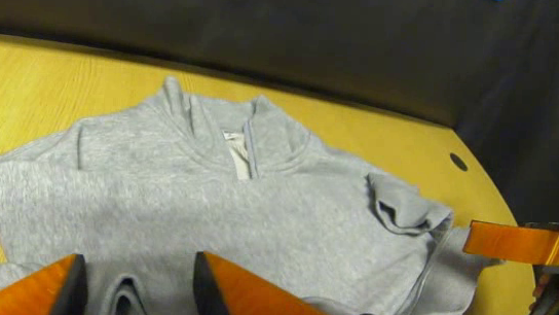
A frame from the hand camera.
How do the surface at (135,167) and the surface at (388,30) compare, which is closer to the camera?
the surface at (135,167)
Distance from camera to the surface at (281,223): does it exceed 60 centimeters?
no
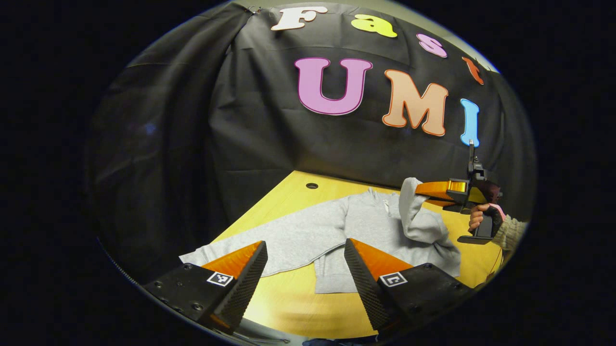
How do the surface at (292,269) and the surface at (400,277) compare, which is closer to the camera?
the surface at (400,277)
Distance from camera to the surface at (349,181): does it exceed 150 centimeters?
no
